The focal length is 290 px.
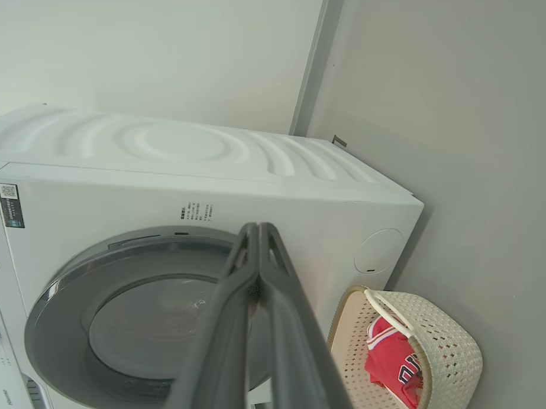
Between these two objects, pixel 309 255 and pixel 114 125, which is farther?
pixel 114 125

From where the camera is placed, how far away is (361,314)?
0.547m

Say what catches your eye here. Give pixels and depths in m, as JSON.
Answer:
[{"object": "white washing machine", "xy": [177, 147], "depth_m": 0.539}, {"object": "cream basket", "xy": [452, 342], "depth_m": 0.445}, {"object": "red clothes", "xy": [393, 362], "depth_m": 0.484}]

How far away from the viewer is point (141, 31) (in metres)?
0.791

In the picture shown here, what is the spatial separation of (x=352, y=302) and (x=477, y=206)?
0.874 feet

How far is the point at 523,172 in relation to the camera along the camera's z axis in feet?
1.474

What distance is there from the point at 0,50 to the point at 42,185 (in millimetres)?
694

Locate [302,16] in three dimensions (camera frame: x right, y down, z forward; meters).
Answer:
(0.081, -0.539, 0.873)

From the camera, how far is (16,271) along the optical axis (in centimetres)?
38.4

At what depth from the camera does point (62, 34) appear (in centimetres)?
74.5

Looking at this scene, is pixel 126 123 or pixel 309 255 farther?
pixel 126 123

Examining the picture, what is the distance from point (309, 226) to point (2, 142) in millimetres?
506

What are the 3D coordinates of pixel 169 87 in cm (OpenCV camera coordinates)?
(-31.5, -35.5, 87.6)

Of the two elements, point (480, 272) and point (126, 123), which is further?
point (126, 123)

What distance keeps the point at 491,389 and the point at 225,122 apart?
906mm

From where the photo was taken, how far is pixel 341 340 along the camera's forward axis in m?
0.576

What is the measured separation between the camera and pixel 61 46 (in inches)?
29.78

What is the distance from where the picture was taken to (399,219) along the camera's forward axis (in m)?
0.507
